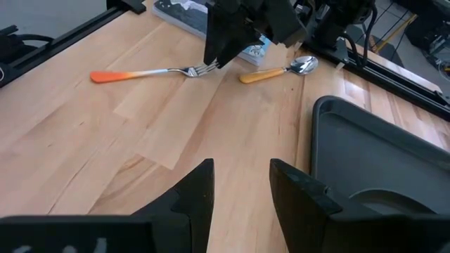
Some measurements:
**If this photo were rotated 90 degrees clockwise, would the fork at pixel [151, 72] be above or below the spoon at pixel [281, 69]?**
above

**Which way, left or right, would the spoon at pixel [281, 69] travel in the picture if someone kicked it straight at the fork at pixel [151, 72]?**
left

**Is the right half of the image free of the part of the tray at pixel [330, 141]?**
no

**After flipping this image so left swaps with right, is the tray at pixel [330, 141] on the right or left?**
left

